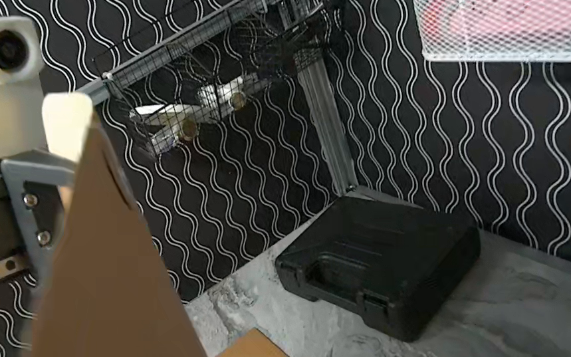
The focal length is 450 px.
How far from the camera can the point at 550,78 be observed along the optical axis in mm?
588

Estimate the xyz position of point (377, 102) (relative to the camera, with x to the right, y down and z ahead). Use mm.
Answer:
(152, -121, 851)

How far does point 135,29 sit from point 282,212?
17.75 inches

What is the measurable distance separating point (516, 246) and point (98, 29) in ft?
2.276

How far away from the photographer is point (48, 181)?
24.4 cm

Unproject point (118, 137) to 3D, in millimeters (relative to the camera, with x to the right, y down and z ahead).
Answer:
(-291, -65, 738)

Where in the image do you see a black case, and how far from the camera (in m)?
(379, 266), 0.638 m

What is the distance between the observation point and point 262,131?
904mm

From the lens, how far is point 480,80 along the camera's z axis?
66.8cm

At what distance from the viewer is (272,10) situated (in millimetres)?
844

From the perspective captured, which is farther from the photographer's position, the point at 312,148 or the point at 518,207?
the point at 312,148

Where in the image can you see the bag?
(123, 354)

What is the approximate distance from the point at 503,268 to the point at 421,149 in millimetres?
231

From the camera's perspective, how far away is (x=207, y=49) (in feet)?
2.620

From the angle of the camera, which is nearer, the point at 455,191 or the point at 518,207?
the point at 518,207

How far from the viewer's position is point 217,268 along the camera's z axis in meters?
0.901

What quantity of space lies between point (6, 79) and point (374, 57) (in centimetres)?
64.5

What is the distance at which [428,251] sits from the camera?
63.4 centimetres

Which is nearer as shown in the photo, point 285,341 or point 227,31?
point 285,341
